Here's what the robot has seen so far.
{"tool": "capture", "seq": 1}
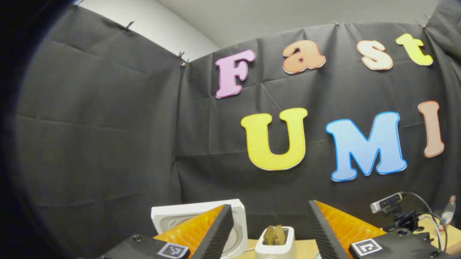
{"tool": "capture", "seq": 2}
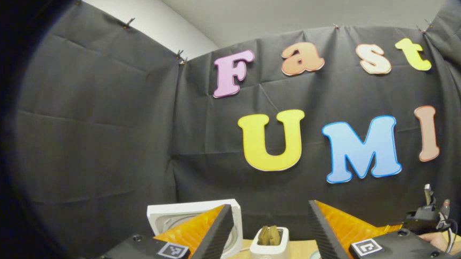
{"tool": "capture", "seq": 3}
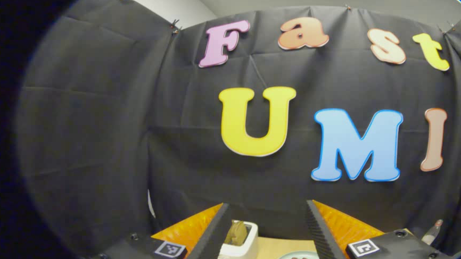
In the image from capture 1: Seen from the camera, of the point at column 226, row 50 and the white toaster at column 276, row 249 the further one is the point at column 226, row 50.
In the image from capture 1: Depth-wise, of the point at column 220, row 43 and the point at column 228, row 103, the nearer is the point at column 228, row 103.
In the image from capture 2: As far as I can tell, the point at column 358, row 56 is 25.8 inches from the camera.
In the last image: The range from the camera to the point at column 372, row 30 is 18.4 inches.
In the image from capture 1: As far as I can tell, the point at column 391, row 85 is 20.5 inches from the camera.
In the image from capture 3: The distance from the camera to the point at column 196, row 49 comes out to 37.1 inches.
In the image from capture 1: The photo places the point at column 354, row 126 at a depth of 24.2 inches.
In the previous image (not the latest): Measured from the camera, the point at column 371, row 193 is 20.5 inches away.
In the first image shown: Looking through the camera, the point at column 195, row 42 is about 84.7 inches away.
